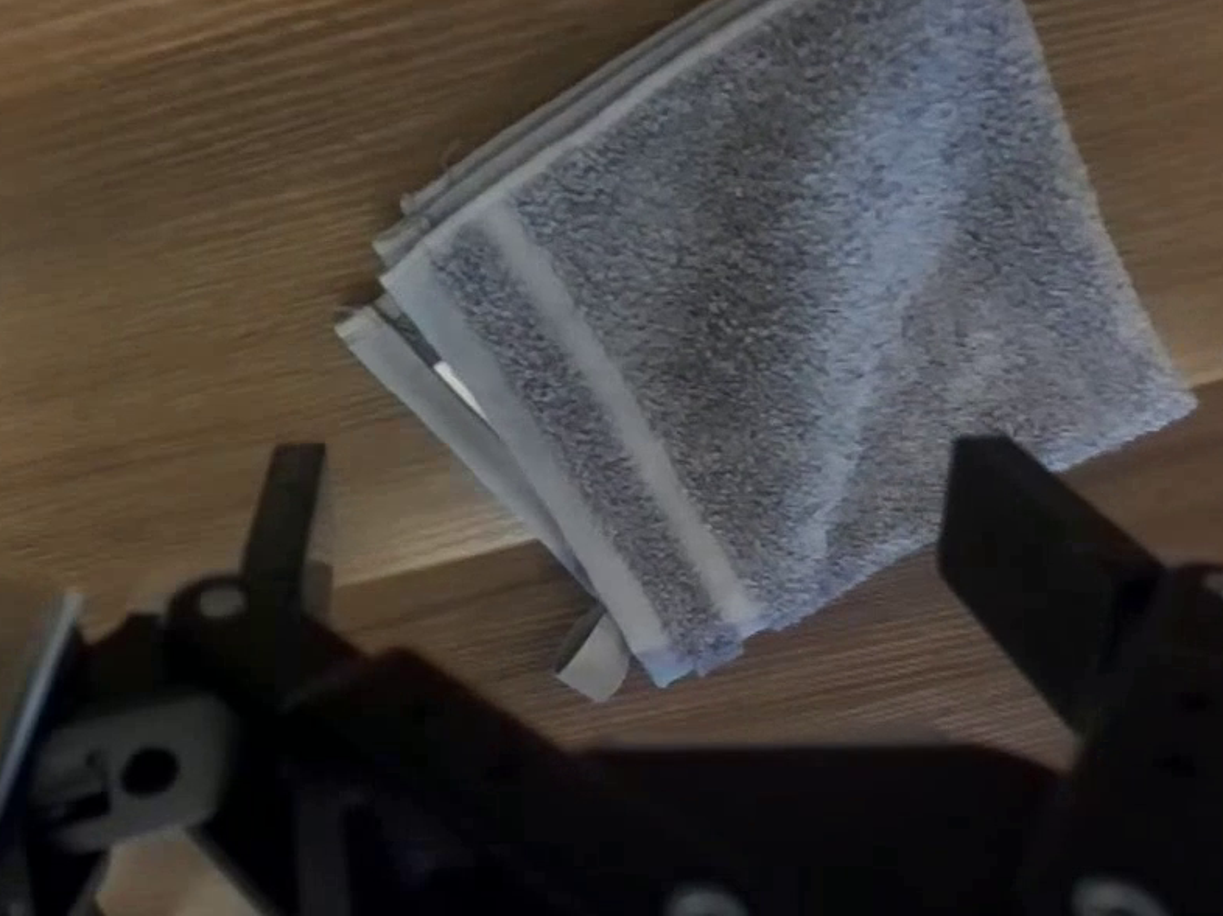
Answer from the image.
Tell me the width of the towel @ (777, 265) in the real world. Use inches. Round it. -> 8 inches.
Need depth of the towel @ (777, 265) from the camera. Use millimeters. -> 319 millimeters.
